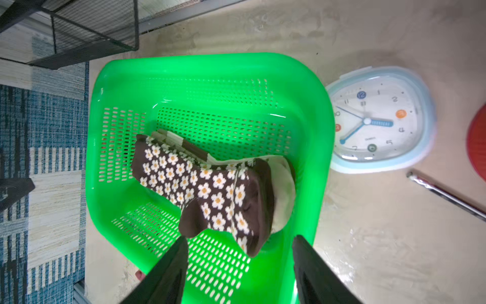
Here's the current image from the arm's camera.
1. How far am I from the green basket at column 322, row 158, measured at the fingertips?
The green basket at column 322, row 158 lies roughly 92mm from the fingertips.
2. Determine the lateral and vertical displacement of the end effector required to align it with the clock at column 379, row 118 in the end effector's frame.
For a straight-on approach to the clock at column 379, row 118, shift the end effector 135mm to the right and 39mm up.
3. How far does the arm still need to advance before the fingertips are even with the clock at column 379, row 118?
Moving straight along its axis, the tool tip reaches the level of the clock at column 379, row 118 after 102mm.
